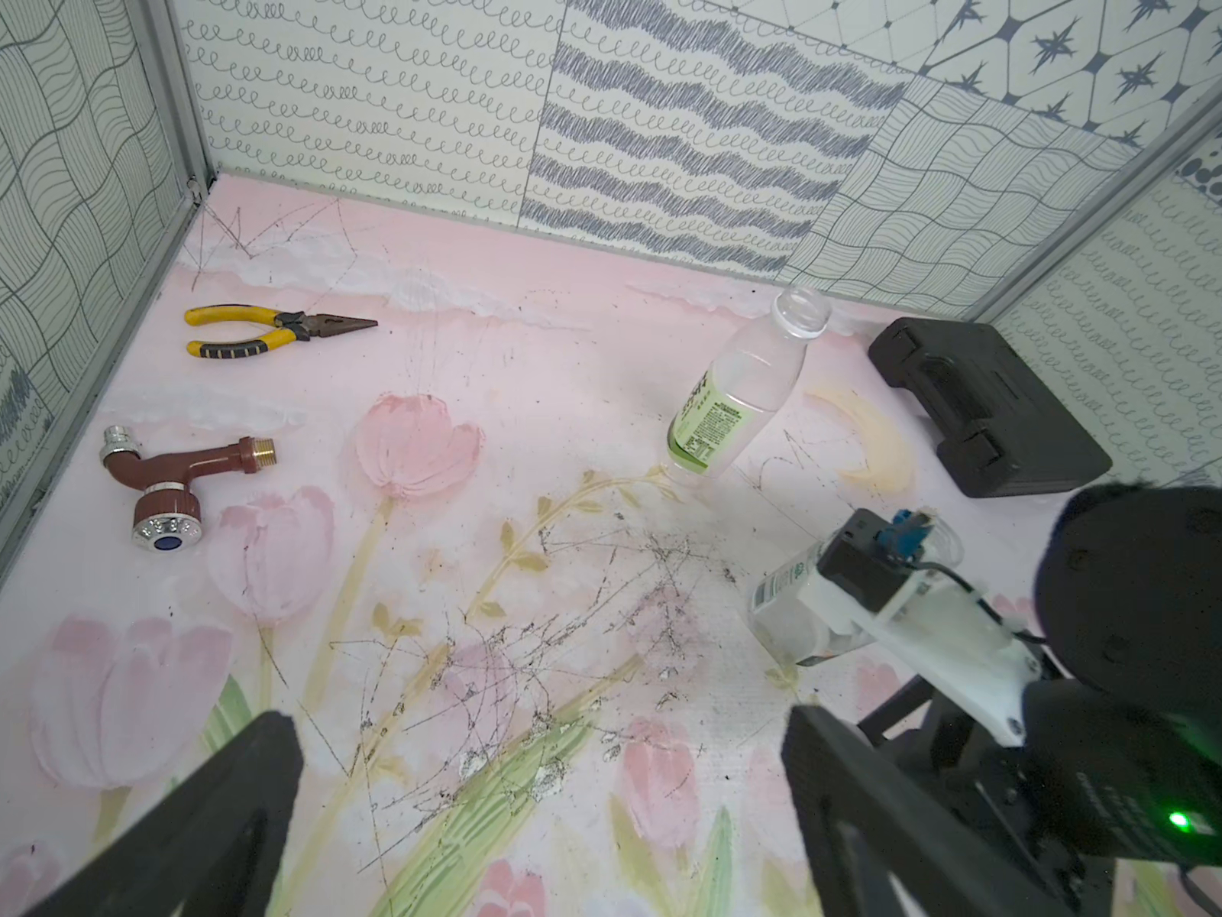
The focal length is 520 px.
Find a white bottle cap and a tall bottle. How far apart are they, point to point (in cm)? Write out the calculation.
White bottle cap: at (803, 310), depth ≈ 37.0 cm
Tall bottle: at (746, 383), depth ≈ 40.6 cm
Offset across the image ≈ 5.2 cm
Depth offset = 40.6 - 37.0 = 3.6 cm
Total distance = sqrt(offset across the image^2 + depth offset^2) = sqrt(5.2^2 + 3.6^2) = 6.3 cm
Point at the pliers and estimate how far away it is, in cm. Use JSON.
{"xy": [299, 326], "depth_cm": 48.3}
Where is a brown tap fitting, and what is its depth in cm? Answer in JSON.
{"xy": [166, 510], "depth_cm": 33.8}
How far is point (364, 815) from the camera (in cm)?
30.8
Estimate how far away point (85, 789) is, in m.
0.28
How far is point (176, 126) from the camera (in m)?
0.57
